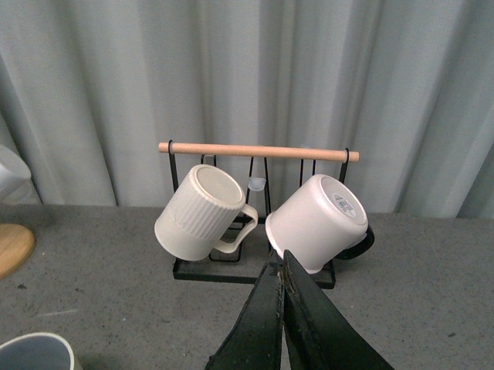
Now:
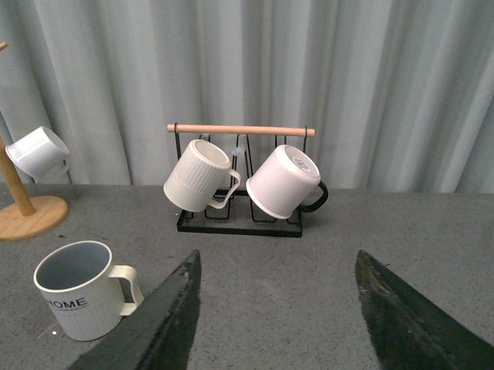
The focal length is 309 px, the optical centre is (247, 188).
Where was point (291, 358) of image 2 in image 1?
out of view
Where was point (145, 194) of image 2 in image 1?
[133, 220]
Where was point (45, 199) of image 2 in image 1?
[5, 229]
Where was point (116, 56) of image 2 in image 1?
[91, 46]
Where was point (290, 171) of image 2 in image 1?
[329, 216]
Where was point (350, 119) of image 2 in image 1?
[391, 130]
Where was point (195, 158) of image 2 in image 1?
[198, 196]
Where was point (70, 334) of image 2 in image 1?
out of view
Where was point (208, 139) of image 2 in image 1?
[214, 160]
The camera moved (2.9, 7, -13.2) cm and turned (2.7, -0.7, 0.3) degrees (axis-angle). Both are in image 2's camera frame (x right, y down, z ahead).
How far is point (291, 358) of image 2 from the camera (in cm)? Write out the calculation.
Same point in image 1: out of view, so can't triangulate
Depth: about 35.4 cm
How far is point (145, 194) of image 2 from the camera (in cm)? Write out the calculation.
Same point in image 1: (133, 220)
Lens distortion: small
Without the rotation = (133, 220) rotated by (-2.7, 0.7, -0.3) degrees = (137, 235)
Shift in y = 235 - 194 = 41 px
Pixels from centre = 235 - 188 = 47 px
Depth = (focal length * move down - pixels from centre * move ahead) / shift = (309 * 7 - 47 * (-13.2)) / 41 = (2163 - (-620.4)) / 41 = 2783.4 / 41 = 67.9 cm
